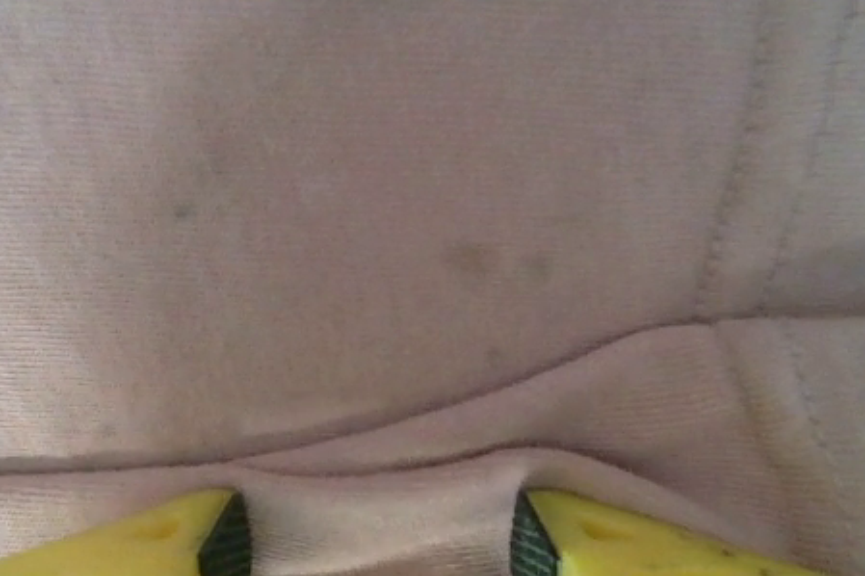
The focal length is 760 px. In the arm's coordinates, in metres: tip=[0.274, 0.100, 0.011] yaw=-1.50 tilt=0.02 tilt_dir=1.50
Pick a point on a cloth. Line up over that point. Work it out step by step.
Cloth: pixel (230, 122)
Going straight down, the gripper lands at: (383, 527)
Error right in the image ≈ -0.014 m
Error up in the image ≈ 0.051 m
Image right, in the arm's axes = (cos(yaw), sin(yaw)) = (cos(-1.50), sin(-1.50)) = (0.071, -0.997)
Image up, in the arm's axes = (-sin(yaw), cos(yaw)) = (0.997, 0.071)
Move = error right * image right + error up * image up = -0.014 * (0.071, -0.997) + 0.051 * (0.997, 0.071) = (0.050, 0.018) m
New position = tip + move = (0.274, 0.100) + (0.050, 0.018) = (0.324, 0.118) m
Distance to move = sqrt(0.050^2 + 0.018^2) = 0.053 m
Already lined up (within 0.02 m)? 0.053 >= 0.02, so no
